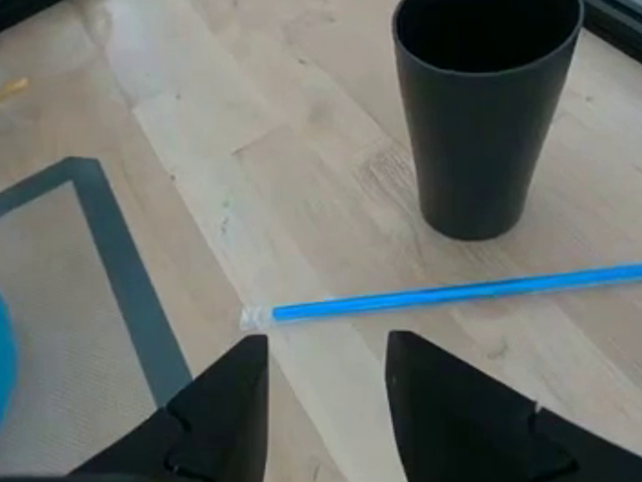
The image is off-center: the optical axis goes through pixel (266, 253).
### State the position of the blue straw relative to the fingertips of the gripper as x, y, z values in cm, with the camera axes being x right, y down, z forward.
(12.8, -0.1, 20.1)

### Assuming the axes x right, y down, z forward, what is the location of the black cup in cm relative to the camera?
(8.5, -6.6, 23.3)

